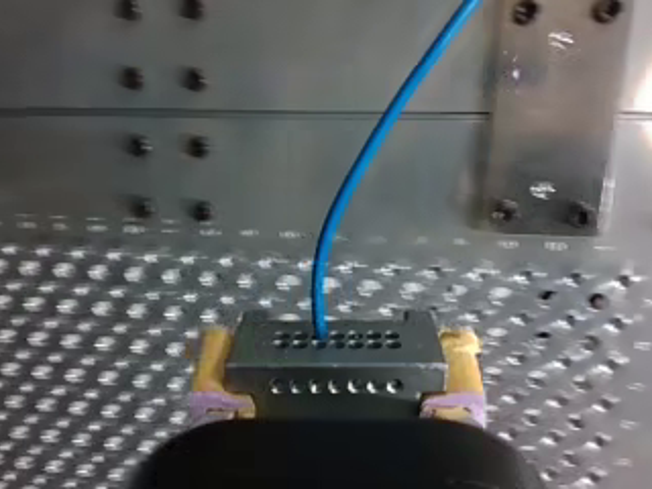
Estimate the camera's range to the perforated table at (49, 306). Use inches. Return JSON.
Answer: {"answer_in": 12.9}
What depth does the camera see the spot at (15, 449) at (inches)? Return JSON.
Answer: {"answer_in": 14.1}
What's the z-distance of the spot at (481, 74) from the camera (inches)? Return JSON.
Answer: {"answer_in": 10.1}
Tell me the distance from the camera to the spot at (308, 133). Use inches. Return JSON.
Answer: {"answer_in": 10.9}
